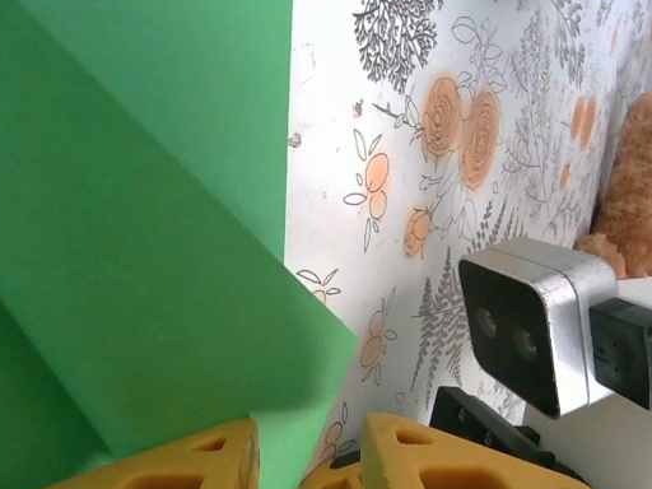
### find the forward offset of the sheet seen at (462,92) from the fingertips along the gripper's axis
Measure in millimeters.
118 mm.

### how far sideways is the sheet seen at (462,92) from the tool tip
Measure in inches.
2.2 in to the right.

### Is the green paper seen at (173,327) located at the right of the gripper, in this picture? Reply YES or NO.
NO.

